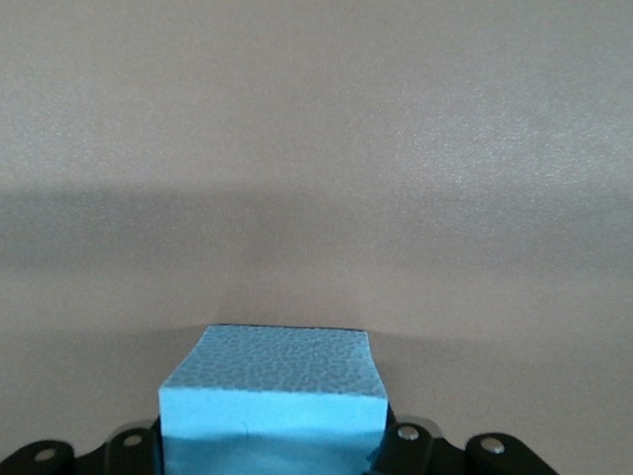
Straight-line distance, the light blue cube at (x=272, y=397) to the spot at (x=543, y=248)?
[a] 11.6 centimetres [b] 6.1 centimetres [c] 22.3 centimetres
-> a
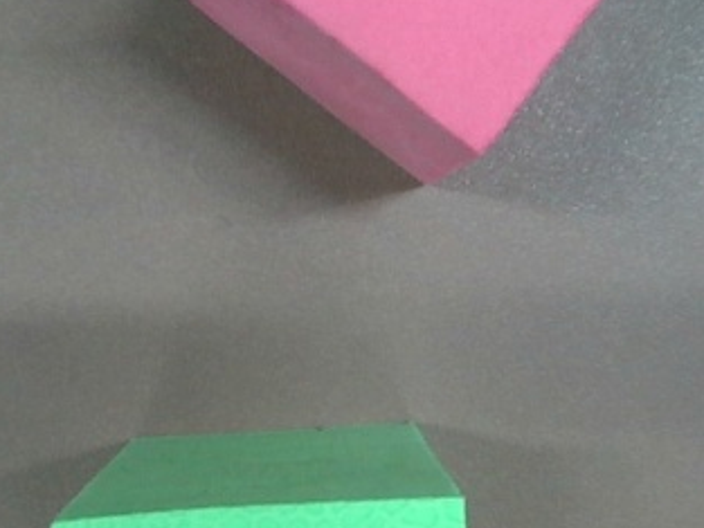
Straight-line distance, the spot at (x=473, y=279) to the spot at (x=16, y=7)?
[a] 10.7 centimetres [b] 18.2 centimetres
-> a
